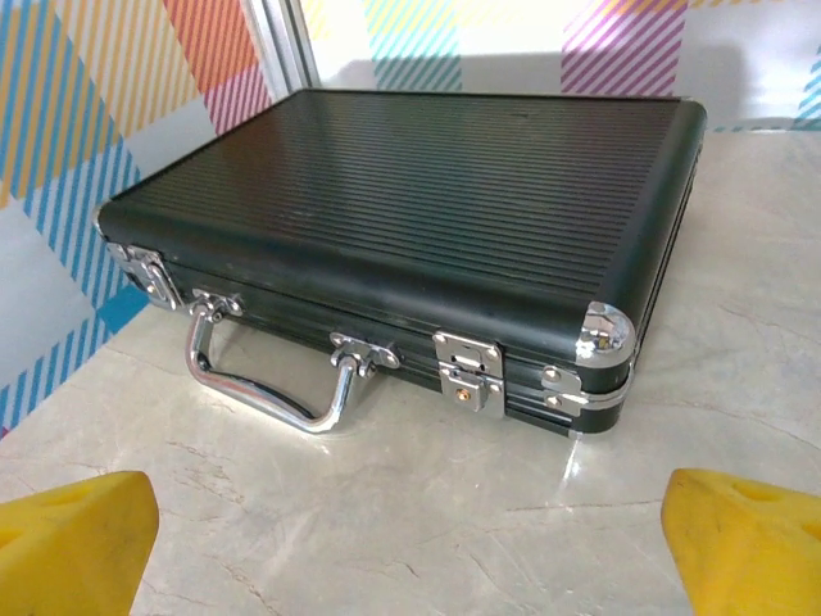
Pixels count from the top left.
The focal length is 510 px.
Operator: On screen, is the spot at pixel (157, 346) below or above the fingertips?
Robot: above
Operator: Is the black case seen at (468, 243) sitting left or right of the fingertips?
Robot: right
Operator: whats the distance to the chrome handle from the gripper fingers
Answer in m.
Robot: 0.123
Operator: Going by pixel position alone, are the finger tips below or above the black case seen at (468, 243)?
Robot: below
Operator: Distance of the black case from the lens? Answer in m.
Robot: 0.200
